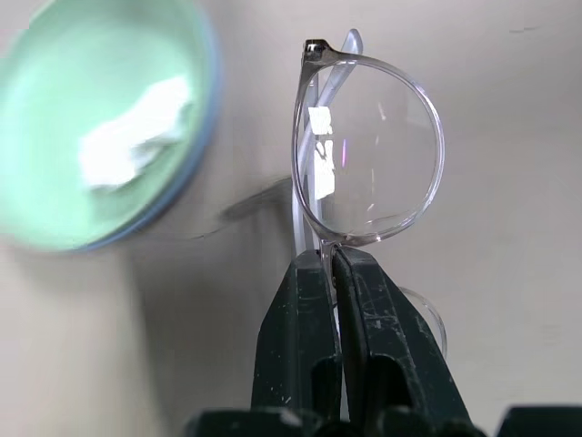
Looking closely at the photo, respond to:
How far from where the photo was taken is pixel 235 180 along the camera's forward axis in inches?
8.55

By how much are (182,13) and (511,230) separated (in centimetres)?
23.6

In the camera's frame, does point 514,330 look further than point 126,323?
No

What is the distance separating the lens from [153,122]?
0.23 metres

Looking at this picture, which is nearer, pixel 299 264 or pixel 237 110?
pixel 299 264

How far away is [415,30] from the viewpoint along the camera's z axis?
0.20 m

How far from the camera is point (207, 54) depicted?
22.0 cm

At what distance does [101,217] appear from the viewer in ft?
0.76

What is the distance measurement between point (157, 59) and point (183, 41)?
0.95 inches

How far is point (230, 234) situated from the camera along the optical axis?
213mm

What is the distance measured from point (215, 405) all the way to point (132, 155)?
6.35 inches

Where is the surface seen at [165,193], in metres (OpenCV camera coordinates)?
(-0.075, -0.016, 0.217)

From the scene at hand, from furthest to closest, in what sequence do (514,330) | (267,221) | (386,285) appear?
(267,221) > (514,330) > (386,285)

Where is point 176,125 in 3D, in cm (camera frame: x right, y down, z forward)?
(-7.1, -5.9, 22.3)

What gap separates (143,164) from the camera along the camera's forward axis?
0.743 feet

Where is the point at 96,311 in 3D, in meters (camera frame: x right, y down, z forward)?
(-0.131, 0.062, 0.241)

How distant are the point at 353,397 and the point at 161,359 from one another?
0.19 m

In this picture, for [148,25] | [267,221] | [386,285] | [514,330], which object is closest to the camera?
[386,285]

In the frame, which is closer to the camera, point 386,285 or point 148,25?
point 386,285

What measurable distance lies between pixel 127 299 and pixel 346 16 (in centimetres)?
22.4

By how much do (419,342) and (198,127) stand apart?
181 mm

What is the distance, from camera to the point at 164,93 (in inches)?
9.28

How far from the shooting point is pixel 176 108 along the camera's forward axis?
227 millimetres
